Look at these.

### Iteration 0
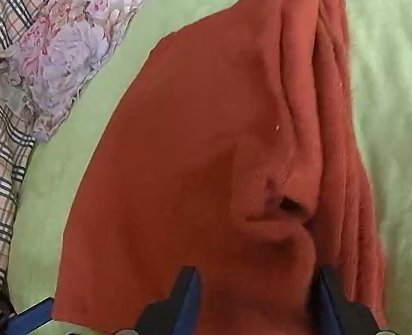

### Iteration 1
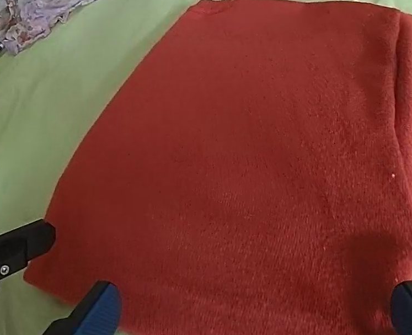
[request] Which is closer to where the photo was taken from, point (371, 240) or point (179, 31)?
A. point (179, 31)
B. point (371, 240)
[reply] B
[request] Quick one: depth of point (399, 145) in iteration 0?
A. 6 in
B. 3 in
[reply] A
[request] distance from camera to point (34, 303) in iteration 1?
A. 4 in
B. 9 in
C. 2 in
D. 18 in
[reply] B
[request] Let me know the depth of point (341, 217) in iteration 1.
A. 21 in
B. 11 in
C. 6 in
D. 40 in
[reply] C
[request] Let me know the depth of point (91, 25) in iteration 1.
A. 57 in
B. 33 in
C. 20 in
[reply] C
